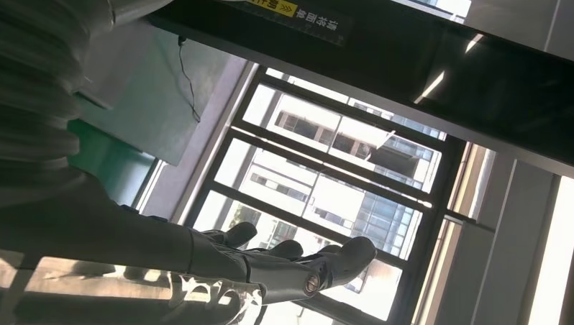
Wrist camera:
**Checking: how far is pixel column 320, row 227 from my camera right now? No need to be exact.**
The range from the camera to pixel column 320, row 227 is 2620 millimeters.

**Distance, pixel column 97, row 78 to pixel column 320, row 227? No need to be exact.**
The distance from pixel column 97, row 78 to pixel column 320, row 227 is 2368 millimeters.

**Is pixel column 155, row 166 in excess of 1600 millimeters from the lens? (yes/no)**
No

